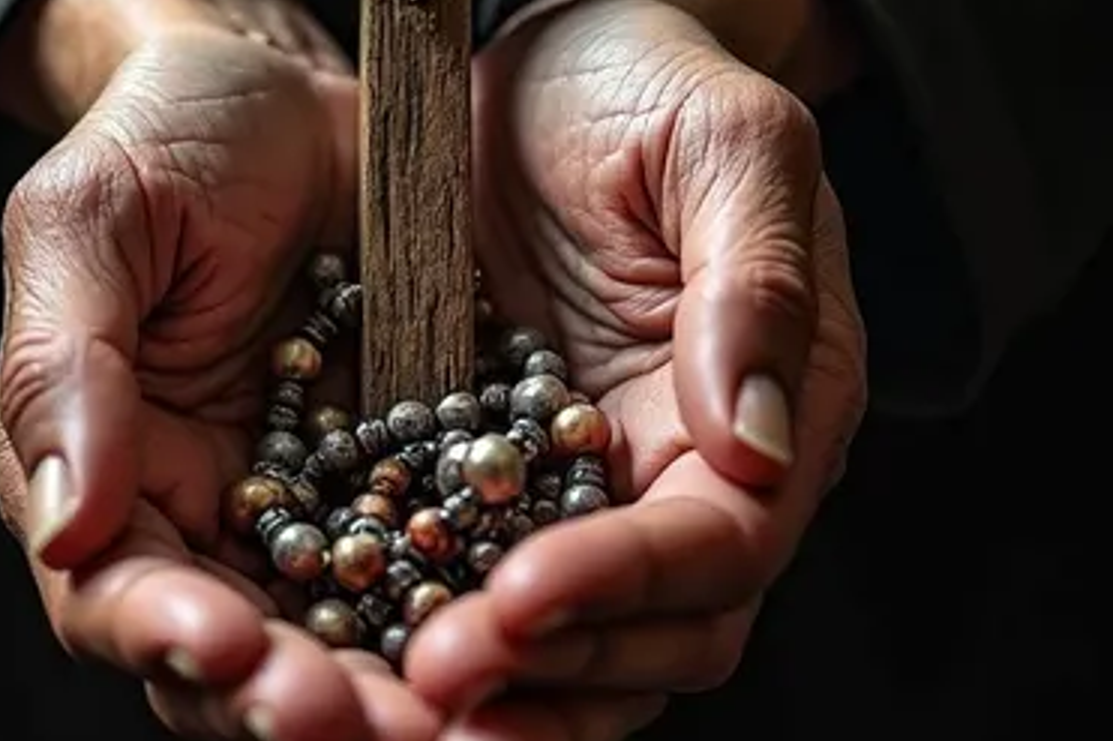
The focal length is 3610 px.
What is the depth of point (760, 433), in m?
0.62
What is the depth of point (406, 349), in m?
0.71
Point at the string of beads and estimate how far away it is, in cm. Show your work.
Position in the image: (412, 475)
Edge pixels: (241, 535), (595, 406)
Apparent span = √((595 - 241)² + (535 - 406)²) = 377 px
True span ≈ 7.0 cm
Distance from the camera = focal length × true span / apparent span = 3610 × 7.0 / 377 = 67.0 cm
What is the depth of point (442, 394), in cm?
70.6
